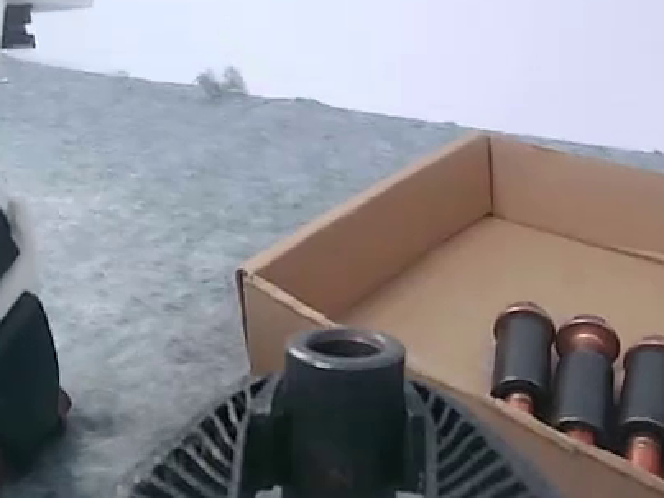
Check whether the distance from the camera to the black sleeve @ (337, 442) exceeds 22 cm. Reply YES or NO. NO.
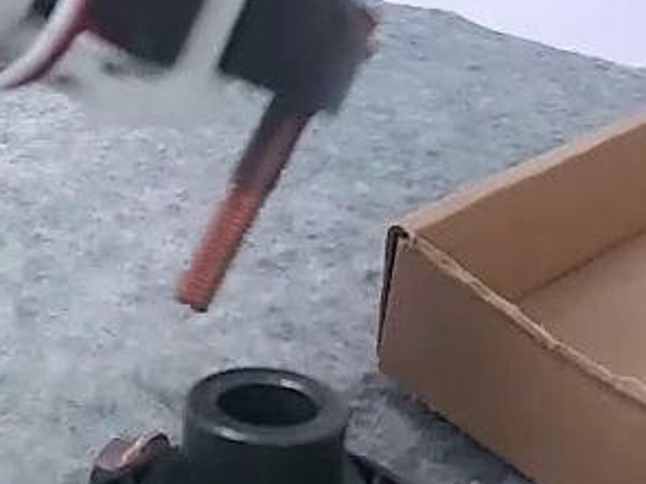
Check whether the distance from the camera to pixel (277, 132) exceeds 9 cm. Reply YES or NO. YES.
